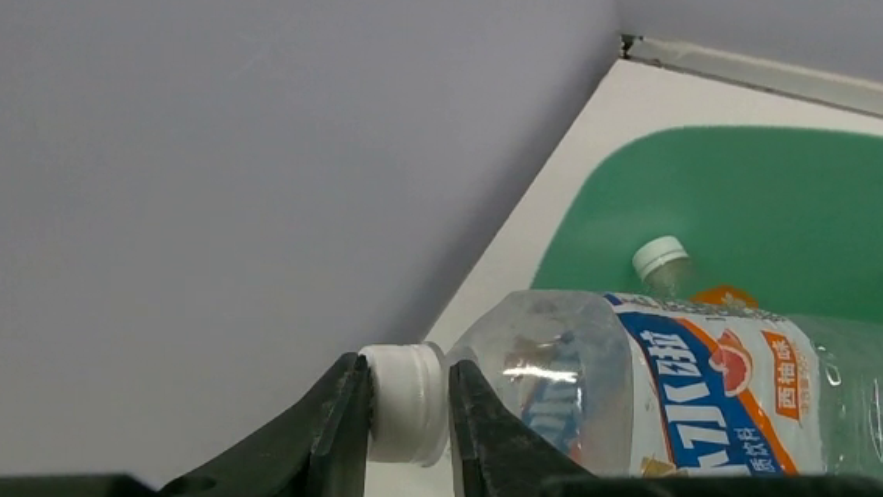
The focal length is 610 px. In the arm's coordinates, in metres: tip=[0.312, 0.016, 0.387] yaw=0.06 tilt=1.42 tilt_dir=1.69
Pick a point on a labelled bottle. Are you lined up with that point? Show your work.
Labelled bottle: at (684, 385)
Spot straight below the gripper: (415, 366)
Gap right in the image ≈ 0.062 m
Gap up in the image ≈ 0.002 m
Image right, in the arm's axes = (cos(yaw), sin(yaw)) = (cos(0.06), sin(0.06)) = (0.998, 0.060)
Image up, in the arm's axes = (-sin(yaw), cos(yaw)) = (-0.060, 0.998)
Move = gap right · image right + gap up · image up = 0.062 · (0.998, 0.060) + 0.002 · (-0.060, 0.998) = (0.062, 0.006) m
Goal = tip + move = (0.312, 0.016) + (0.062, 0.006) = (0.374, 0.022) m
Length of the move = √(0.062² + 0.006²) = 0.062 m
Lined up (within 0.02 m)? 0.062 ≥ 0.02, so no
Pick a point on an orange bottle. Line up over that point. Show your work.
Orange bottle: at (665, 260)
Spot straight below the gripper: (415, 366)
Gap right in the image ≈ 0.075 m
Gap up in the image ≈ 0.134 m
Image right, in the arm's axes = (cos(yaw), sin(yaw)) = (cos(0.06), sin(0.06)) = (0.998, 0.060)
Image up, in the arm's axes = (-sin(yaw), cos(yaw)) = (-0.060, 0.998)
Move = gap right · image right + gap up · image up = 0.075 · (0.998, 0.060) + 0.134 · (-0.060, 0.998) = (0.067, 0.138) m
Goal = tip + move = (0.312, 0.016) + (0.067, 0.138) = (0.379, 0.154) m
Length of the move = √(0.067² + 0.138²) = 0.153 m
Lined up before the move (within 0.02 m)? 0.153 ≥ 0.02, so no
